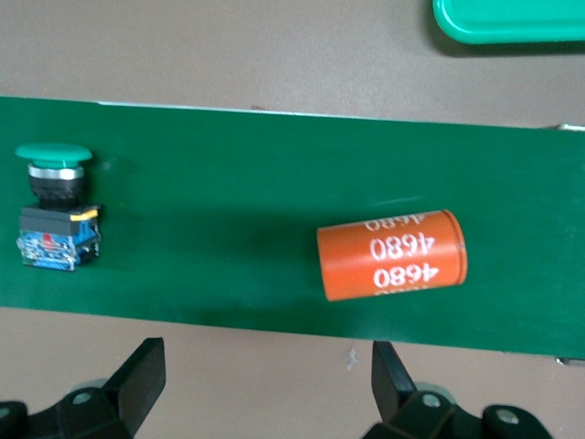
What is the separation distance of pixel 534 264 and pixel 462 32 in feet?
0.551

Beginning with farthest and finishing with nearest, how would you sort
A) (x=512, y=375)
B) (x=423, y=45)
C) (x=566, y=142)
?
(x=512, y=375) > (x=423, y=45) > (x=566, y=142)

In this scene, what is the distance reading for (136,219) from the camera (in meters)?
0.240

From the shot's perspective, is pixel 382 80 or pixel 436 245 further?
pixel 382 80

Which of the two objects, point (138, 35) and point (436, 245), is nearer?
point (436, 245)

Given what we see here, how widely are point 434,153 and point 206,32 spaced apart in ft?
0.668

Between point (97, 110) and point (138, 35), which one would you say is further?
point (138, 35)

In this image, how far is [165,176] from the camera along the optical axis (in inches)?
9.19

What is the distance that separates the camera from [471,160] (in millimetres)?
220

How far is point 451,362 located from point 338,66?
27.9 centimetres

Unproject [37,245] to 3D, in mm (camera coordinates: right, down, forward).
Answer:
(-162, 15, 220)

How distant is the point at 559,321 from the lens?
0.769ft

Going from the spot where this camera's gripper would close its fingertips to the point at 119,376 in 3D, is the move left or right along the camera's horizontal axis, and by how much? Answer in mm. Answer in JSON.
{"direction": "left", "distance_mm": 48}

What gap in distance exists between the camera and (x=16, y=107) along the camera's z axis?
0.230m

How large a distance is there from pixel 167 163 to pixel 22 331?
0.261 m

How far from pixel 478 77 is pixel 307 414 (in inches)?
13.24

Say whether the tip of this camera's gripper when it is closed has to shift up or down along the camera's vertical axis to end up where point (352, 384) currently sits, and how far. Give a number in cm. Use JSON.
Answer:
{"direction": "down", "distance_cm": 9.5}

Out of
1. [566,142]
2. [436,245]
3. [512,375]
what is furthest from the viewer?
[512,375]

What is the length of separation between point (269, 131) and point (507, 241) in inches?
6.68

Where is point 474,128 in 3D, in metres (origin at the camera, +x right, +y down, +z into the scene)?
(0.111, -0.057, 0.217)

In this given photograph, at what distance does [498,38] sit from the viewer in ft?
0.823

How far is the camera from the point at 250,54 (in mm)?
285

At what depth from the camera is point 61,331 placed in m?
0.342

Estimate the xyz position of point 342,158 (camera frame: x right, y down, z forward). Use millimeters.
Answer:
(30, -40, 225)

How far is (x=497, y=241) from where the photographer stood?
228 millimetres

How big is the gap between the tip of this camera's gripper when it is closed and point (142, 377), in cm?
5.7

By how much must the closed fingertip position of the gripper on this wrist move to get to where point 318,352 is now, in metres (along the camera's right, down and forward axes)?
(0.033, 0.063, 0.166)
